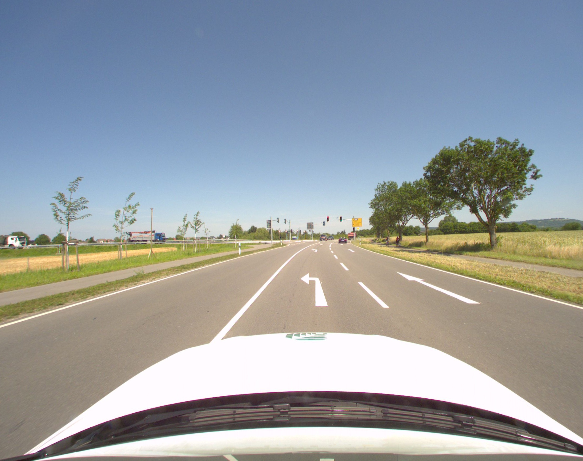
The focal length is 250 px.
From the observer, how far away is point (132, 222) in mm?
25926

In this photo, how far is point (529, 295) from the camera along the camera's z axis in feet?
19.7

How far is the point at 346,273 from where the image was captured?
10.4 metres

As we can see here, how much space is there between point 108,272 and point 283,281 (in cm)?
1187

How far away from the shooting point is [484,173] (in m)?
18.3

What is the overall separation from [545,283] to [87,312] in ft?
38.9

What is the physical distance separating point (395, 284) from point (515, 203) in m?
18.1

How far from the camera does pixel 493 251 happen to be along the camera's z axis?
19215 mm

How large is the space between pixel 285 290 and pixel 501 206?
2022cm

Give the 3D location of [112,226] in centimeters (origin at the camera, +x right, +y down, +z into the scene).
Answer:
(-1692, -36, 2503)

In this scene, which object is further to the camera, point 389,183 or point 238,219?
point 389,183

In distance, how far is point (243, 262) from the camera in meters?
15.9

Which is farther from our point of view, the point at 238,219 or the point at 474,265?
the point at 238,219

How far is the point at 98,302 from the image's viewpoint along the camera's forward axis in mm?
6257

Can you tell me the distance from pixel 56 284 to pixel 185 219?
100ft

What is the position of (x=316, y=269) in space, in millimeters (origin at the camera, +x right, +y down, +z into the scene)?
(1156, 1780, 11539)

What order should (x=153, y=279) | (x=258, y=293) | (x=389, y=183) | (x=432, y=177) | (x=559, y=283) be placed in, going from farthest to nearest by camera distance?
(x=389, y=183), (x=432, y=177), (x=153, y=279), (x=559, y=283), (x=258, y=293)

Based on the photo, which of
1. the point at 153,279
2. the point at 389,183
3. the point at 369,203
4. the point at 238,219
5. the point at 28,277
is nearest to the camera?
the point at 153,279

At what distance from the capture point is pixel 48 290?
9.54 m

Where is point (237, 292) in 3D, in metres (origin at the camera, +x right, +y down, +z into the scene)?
(-1.49, 1.70, 7.13)

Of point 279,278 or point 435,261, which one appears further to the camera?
point 435,261

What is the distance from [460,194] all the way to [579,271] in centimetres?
1153

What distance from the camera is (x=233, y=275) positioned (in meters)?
10.2
